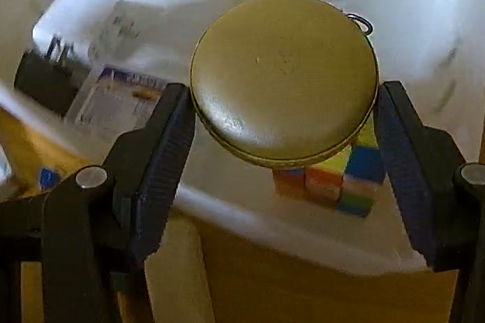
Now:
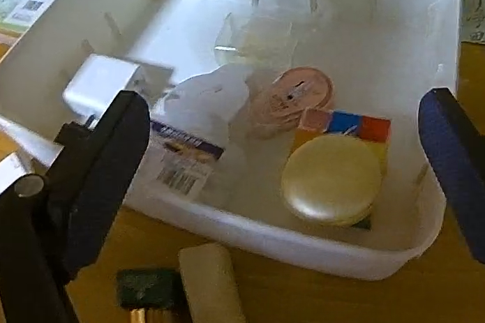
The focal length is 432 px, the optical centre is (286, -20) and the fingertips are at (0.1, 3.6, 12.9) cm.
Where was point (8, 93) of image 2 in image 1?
out of view
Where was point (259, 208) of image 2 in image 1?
[237, 181]
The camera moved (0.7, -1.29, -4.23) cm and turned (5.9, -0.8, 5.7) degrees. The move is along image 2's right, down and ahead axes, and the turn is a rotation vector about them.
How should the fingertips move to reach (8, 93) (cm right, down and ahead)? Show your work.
In image 1: out of view, so can't triangulate
Estimated depth ~ 27.2 cm
Right of the camera ~ -21.2 cm
Down from the camera ~ 8.6 cm
Offset = (right, down, depth) - fingertips = (-21.2, 8.6, 27.2) - (0.1, 3.6, 12.9) = (-21.3, 5.0, 14.3) cm
Between the fingers? no
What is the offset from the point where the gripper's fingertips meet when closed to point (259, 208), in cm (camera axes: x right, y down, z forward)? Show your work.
In image 1: (237, 181)
Lens distortion: too large to triangulate
Estimated depth ~ 25.4 cm
Right of the camera ~ -1.8 cm
Down from the camera ~ 14.9 cm
Offset = (right, down, depth) - fingertips = (-1.8, 14.9, 25.4) - (0.1, 3.6, 12.9) = (-1.9, 11.3, 12.5) cm
Between the fingers? no
